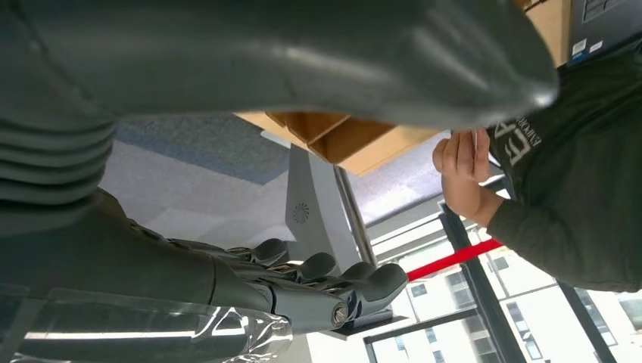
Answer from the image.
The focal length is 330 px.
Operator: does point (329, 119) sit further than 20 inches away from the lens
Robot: no
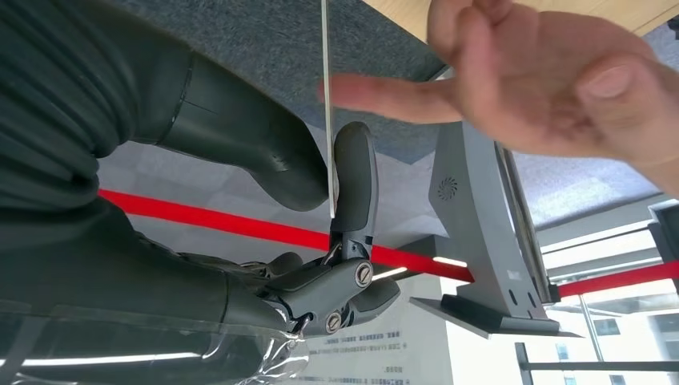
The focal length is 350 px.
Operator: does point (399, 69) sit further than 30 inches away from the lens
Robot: yes
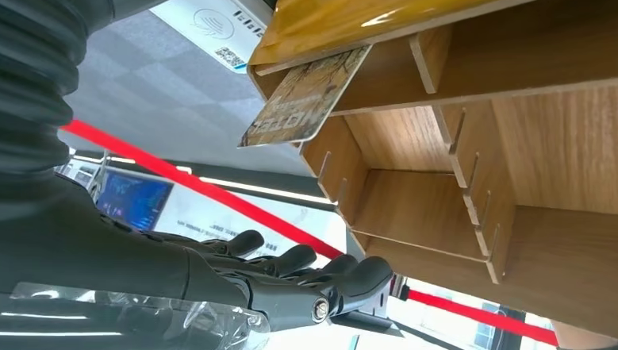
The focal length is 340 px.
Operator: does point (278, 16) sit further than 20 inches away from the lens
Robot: no
